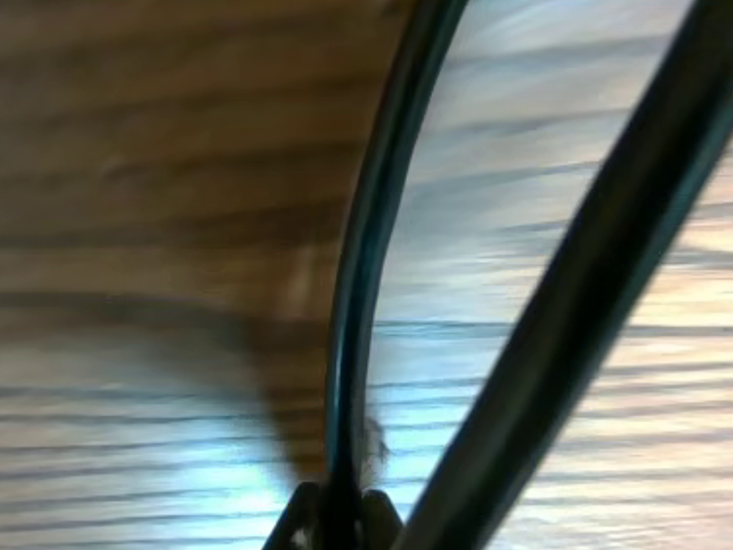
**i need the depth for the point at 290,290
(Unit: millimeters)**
About 80 mm.

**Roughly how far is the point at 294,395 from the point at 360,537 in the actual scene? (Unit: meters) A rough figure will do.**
About 0.02 m.

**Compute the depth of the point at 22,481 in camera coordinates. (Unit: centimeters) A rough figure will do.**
About 9 cm.

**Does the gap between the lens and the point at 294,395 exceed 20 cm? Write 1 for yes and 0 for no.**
0

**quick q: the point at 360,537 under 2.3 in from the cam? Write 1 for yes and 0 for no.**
0

